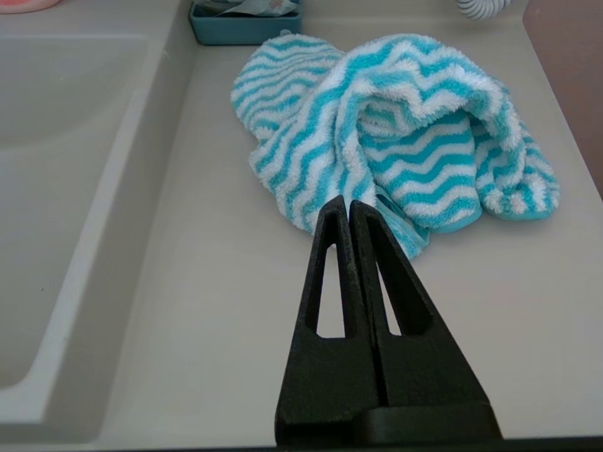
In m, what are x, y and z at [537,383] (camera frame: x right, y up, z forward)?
(0.150, -0.100, 0.248)

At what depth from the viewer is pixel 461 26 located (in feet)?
1.37

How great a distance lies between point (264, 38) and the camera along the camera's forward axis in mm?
408

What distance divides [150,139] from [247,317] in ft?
0.53

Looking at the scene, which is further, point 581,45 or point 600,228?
point 581,45

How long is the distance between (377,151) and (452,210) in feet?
0.22

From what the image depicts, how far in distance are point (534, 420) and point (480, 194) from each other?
0.501 feet

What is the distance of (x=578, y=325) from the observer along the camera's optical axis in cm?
26.6

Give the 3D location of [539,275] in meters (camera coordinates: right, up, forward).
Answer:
(0.174, -0.036, 0.285)

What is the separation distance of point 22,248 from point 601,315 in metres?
0.47

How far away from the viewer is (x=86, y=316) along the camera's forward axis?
24.6 centimetres

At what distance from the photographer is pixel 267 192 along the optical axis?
0.34 meters

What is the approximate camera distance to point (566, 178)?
0.33 metres

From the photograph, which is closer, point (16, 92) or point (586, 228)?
point (586, 228)

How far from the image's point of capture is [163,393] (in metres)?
0.26

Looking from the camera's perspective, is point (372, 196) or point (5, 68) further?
point (5, 68)

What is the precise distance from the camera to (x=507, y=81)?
1.257 feet
